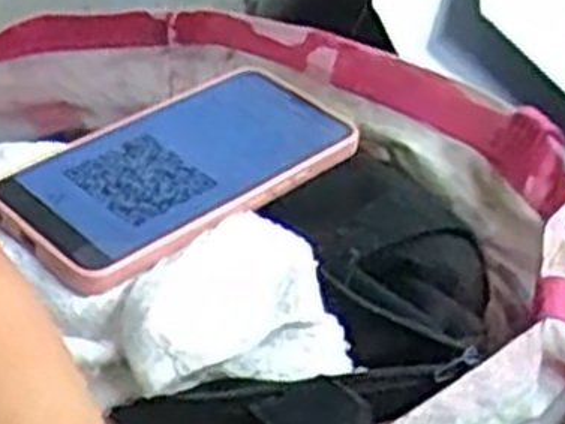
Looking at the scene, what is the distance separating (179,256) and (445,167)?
0.554 feet

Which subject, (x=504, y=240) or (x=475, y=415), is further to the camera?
(x=504, y=240)

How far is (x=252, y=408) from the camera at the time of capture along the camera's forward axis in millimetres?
393

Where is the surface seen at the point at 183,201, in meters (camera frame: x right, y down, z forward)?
(-0.042, -0.004, 0.469)

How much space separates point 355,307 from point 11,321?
0.544 feet

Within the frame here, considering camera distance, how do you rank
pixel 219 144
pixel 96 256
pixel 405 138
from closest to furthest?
pixel 96 256 < pixel 219 144 < pixel 405 138

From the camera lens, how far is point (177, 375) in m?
0.39

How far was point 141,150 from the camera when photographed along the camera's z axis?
1.629 feet

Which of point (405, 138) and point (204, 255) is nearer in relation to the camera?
point (204, 255)

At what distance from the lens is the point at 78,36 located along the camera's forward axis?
0.61 metres

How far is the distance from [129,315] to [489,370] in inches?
5.14

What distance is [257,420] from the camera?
0.39m

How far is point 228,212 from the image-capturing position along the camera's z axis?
472 millimetres

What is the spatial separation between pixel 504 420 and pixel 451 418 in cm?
2.6

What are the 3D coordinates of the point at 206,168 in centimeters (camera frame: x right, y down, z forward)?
(-3.4, -1.9, 48.7)

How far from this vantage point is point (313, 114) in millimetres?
537

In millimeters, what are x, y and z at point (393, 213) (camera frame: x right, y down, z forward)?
(46, 0, 471)

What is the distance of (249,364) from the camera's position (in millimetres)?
416

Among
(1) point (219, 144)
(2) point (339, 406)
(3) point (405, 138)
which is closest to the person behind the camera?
(2) point (339, 406)

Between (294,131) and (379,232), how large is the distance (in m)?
0.09

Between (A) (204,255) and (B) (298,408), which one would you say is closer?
(B) (298,408)

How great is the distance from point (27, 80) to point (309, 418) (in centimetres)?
31.3

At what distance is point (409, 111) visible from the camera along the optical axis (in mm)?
573
